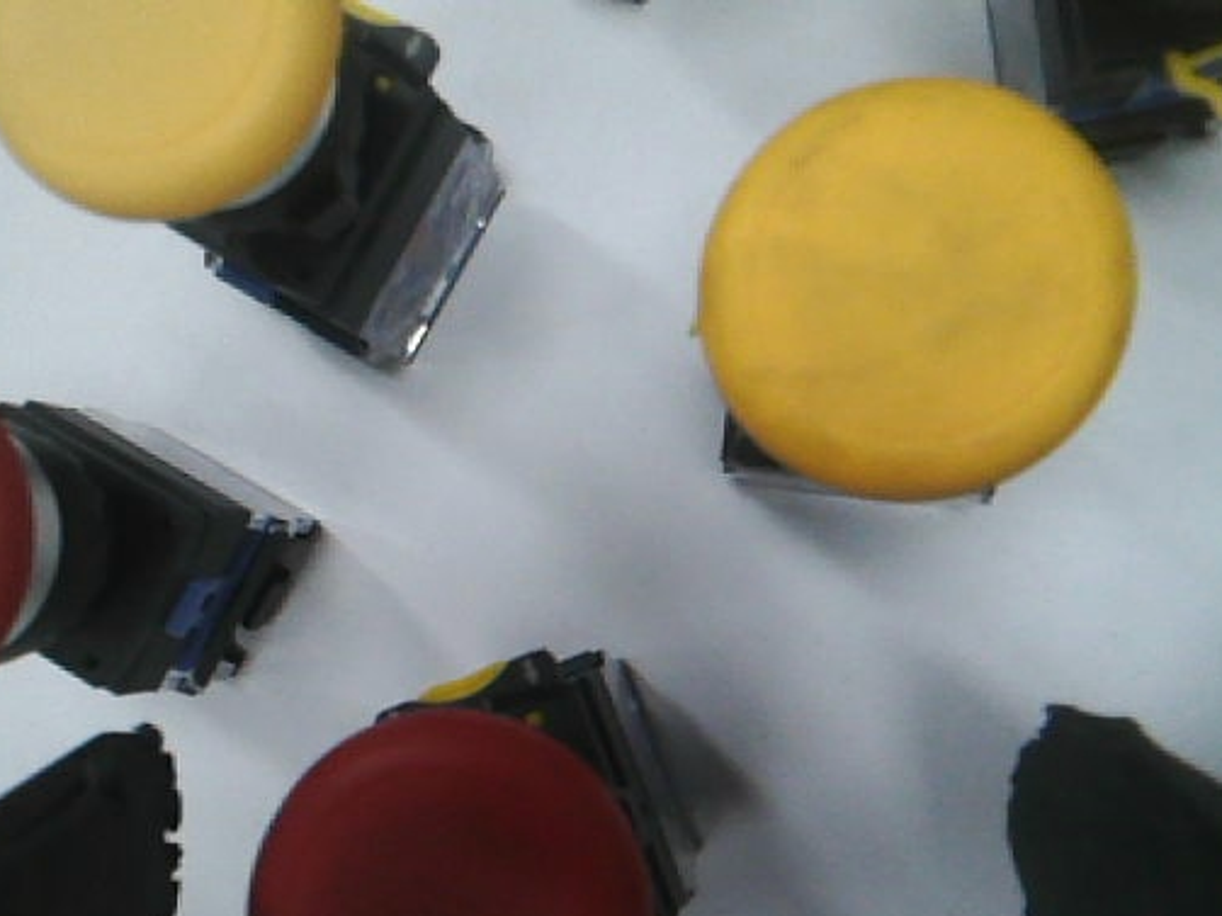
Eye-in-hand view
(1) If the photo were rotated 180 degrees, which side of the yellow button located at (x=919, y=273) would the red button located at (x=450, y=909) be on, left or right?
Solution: right
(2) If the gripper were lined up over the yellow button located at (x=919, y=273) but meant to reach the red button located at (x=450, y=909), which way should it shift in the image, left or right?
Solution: left
